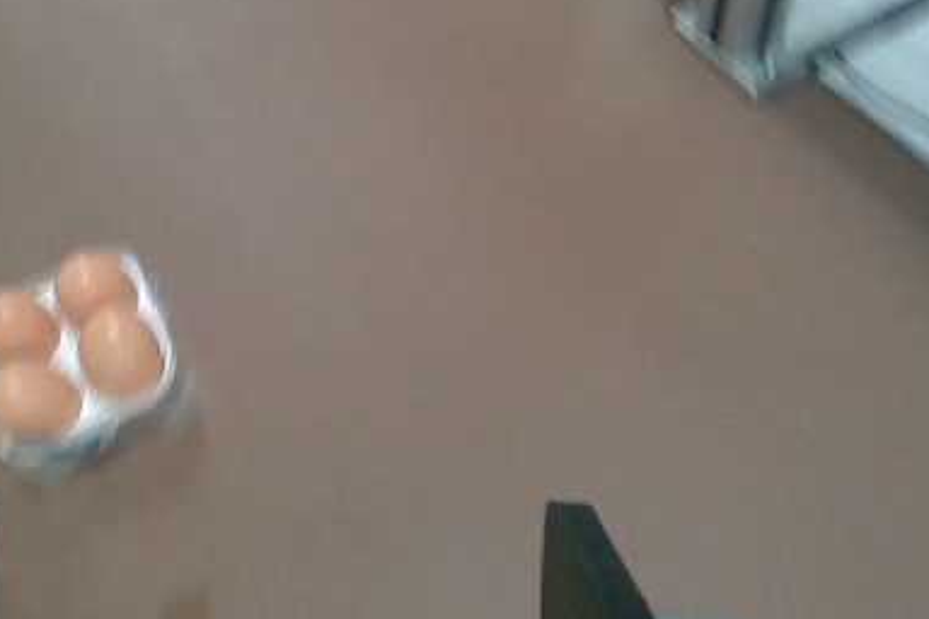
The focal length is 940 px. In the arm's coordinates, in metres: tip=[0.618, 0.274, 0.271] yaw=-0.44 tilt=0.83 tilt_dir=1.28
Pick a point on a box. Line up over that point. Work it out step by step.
Box: at (151, 380)
Spot straight below the gripper: below the image
Gap right in the image ≈ -0.120 m
Gap up in the image ≈ 0.166 m
Image right, in the arm's axes = (cos(yaw), sin(yaw)) = (cos(-0.44), sin(-0.44)) = (0.905, -0.426)
Image up, in the arm's axes = (-sin(yaw), cos(yaw)) = (0.426, 0.905)
Move = gap right × image right + gap up × image up = -0.120 × (0.905, -0.426) + 0.166 × (0.426, 0.905) = (-0.038, 0.201) m
Goal = tip + move = (0.618, 0.274) + (-0.038, 0.201) = (0.580, 0.475) m
Length of the move = √((-0.038)² + 0.201²) = 0.205 m
Lined up already (within 0.02 m)? 0.205 ≥ 0.02, so no
